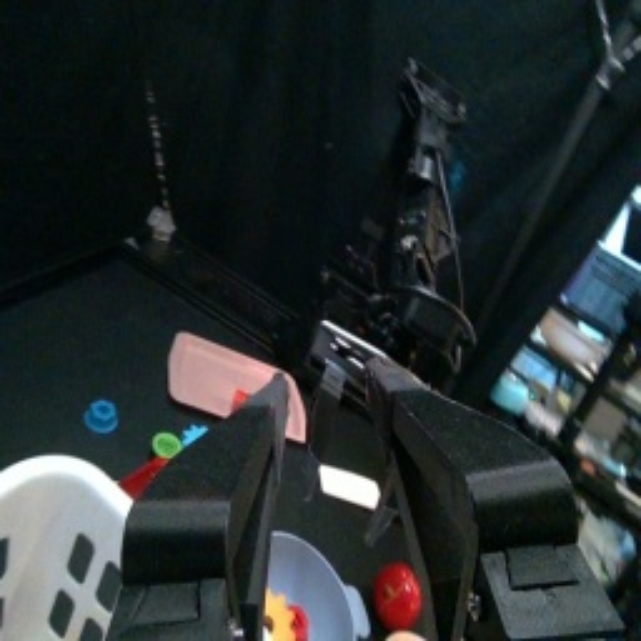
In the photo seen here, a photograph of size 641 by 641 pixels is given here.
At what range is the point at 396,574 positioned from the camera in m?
0.437

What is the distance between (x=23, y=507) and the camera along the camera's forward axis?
0.737ft

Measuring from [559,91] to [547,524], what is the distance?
0.865m

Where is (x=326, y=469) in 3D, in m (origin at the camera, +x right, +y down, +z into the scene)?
(0.020, 0.168, 0.600)

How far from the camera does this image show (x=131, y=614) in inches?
2.64

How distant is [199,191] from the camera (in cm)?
84.8

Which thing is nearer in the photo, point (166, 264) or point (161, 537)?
point (161, 537)

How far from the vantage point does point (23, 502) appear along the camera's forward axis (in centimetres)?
22.3

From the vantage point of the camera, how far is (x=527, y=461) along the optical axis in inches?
2.98

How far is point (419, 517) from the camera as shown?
0.110 metres

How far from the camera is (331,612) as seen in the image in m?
0.369

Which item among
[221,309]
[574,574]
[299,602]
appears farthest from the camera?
[221,309]

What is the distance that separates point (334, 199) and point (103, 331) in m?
0.493

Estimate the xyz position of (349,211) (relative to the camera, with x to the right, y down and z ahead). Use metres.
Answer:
(0.076, -0.181, 0.839)

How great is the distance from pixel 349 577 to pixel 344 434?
0.805ft

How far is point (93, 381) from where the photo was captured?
46.8 centimetres

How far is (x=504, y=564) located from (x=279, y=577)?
36.1 cm

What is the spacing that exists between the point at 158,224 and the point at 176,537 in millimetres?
836

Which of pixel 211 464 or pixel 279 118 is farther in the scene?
pixel 279 118

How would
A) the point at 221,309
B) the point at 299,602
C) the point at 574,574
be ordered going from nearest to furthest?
the point at 574,574 < the point at 299,602 < the point at 221,309

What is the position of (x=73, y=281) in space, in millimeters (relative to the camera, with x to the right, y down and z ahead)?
(-363, -48, 584)

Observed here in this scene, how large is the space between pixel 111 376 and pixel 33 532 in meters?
0.276

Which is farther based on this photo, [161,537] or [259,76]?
[259,76]
